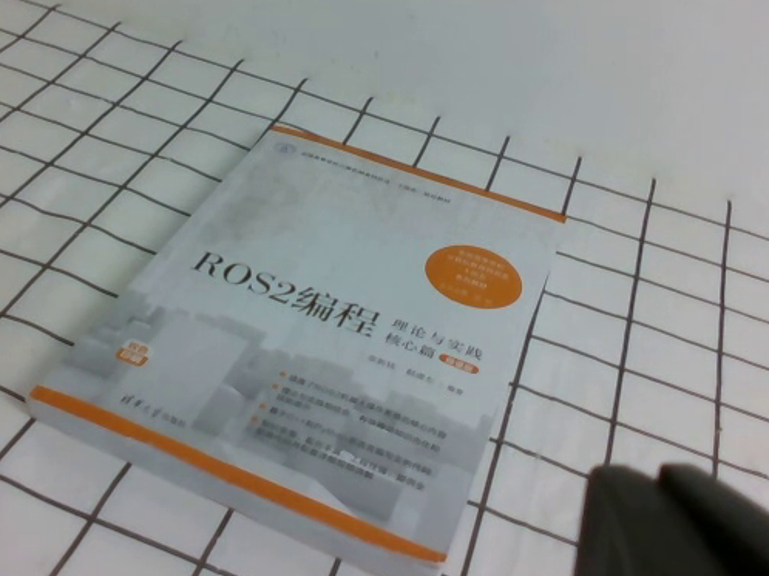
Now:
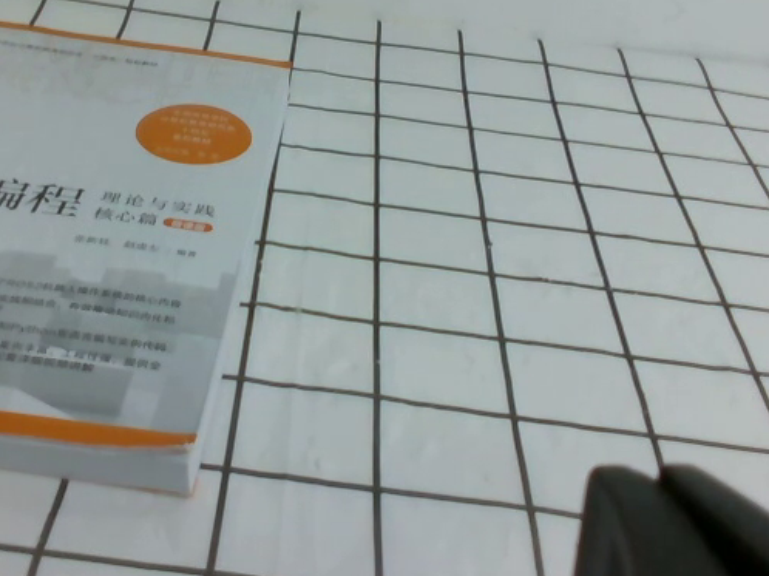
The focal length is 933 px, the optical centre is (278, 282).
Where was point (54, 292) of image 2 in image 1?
[349, 403]
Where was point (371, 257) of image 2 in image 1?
[609, 418]
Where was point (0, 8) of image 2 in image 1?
[325, 119]
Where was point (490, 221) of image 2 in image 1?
[723, 406]
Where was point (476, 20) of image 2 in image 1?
[746, 194]
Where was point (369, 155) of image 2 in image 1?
[623, 317]
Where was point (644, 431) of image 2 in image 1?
out of view
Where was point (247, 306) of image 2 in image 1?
[495, 442]
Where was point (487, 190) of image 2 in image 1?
[726, 374]
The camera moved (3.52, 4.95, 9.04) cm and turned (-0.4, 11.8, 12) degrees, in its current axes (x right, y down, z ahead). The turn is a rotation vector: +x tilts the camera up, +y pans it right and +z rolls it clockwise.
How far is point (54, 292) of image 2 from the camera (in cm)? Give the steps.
In image 1: (349, 403)
Lens distortion: small
Without the rotation = (349, 403) rotated by (0.4, -11.8, -12) degrees = (181, 399)
Disparity in x = 181 - 54 = 127 px
Pixels from centre = 181 - 278 = -97 px
Depth = (focal length × move right - pixels from centre × move ahead) / disparity = (933 × 3.52 - (-97) × 9.04) / 127 = (3284.16 - (-876.88)) / 127 = 4161.04 / 127 = 32.8 cm
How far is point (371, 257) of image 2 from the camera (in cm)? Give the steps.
In image 1: (609, 418)
Lens distortion: small
Without the rotation = (609, 418) rotated by (0.4, -11.8, -12) degrees = (425, 356)
Disparity in y = 356 - 257 = 99 px
Pixels from centre = 356 - 282 = 74 px
Depth = (focal length × move down - pixels from centre × move ahead) / disparity = (933 × 4.95 - 74 × 9.04) / 99 = (4618.35 - 668.96) / 99 = 3949.39 / 99 = 39.9 cm
